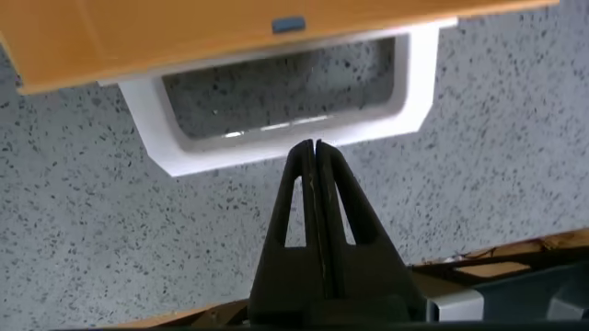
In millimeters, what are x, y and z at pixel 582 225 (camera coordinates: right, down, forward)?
(256, 54, 257)

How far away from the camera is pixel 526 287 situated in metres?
0.321

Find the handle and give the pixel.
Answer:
(230, 156)

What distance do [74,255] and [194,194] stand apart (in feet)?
0.315

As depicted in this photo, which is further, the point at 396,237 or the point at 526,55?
the point at 396,237

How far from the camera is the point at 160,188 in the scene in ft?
0.620

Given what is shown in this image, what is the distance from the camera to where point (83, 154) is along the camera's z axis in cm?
17.3

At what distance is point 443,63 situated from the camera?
7.05 inches

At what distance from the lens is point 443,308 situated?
0.316 meters

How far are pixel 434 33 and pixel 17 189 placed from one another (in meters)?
0.246

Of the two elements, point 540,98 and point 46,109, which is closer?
point 46,109

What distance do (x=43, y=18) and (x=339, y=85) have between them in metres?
0.138

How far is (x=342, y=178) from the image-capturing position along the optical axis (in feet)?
0.338

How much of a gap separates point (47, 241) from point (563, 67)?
1.168ft

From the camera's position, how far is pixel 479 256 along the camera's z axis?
0.358 m

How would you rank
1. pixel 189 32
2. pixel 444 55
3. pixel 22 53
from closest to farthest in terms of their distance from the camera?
pixel 22 53 → pixel 189 32 → pixel 444 55

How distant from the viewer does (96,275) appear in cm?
21.1

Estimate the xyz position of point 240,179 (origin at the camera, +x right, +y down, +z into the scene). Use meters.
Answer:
(-0.031, 0.010, 0.194)
